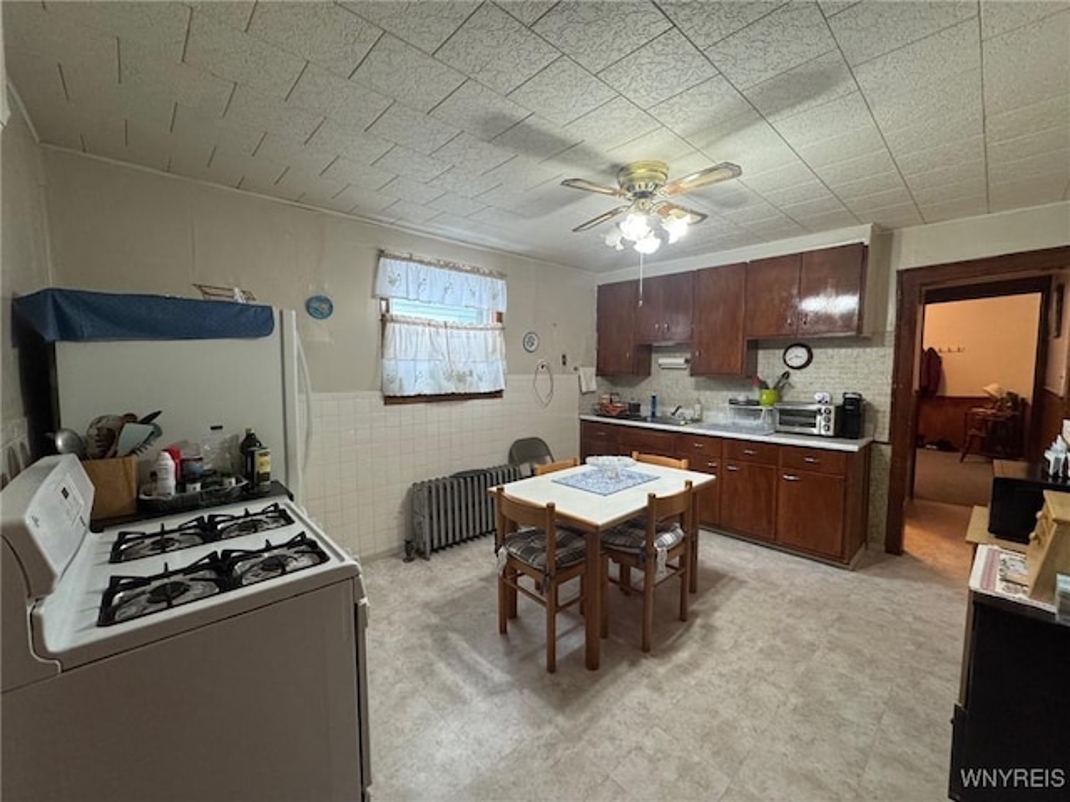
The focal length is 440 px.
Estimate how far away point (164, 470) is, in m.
1.577
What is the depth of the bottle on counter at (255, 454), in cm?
178.8
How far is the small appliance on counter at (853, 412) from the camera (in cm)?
332.8
